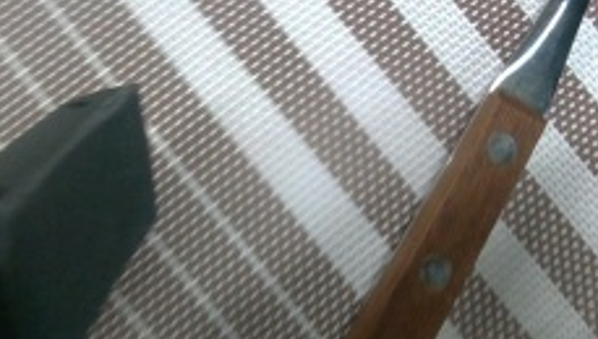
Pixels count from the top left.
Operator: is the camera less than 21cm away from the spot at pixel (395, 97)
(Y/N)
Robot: Y.
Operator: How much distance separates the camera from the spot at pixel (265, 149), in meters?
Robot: 0.117m.
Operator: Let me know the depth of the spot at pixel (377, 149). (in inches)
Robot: 4.6in.
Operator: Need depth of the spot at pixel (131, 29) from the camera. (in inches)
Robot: 4.7in.
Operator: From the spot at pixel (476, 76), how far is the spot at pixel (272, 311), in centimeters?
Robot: 6.5cm.
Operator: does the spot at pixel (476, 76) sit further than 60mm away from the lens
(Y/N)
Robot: Y.
